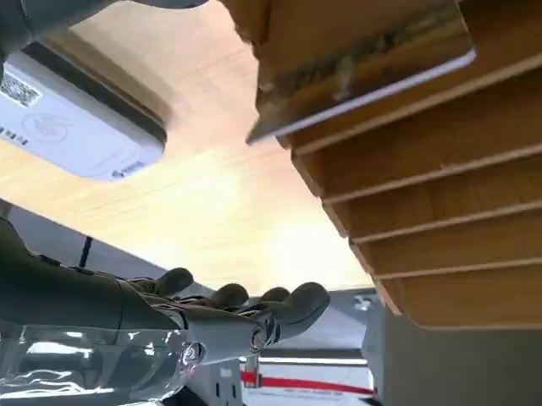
**Estimate, in the real 3D scene, the distance from the spot at pixel <370, 161> to the sensor at <77, 127>.**
18.7 centimetres

**Which has the larger depth value, the sensor at <77, 127> or the spot at pixel <439, 384>?**
the spot at pixel <439, 384>

**I'm wondering how far the spot at pixel <439, 384> is from the spot at pixel <276, 207>.**
20.3 centimetres

**The spot at pixel <302, 116> is how far from the spot at pixel <326, 46>?**
3.8 centimetres

**Camera-to-spot at pixel <303, 99> range?**
10.2 centimetres

**What's the depth to the spot at pixel <302, 116>?**
9.2 centimetres

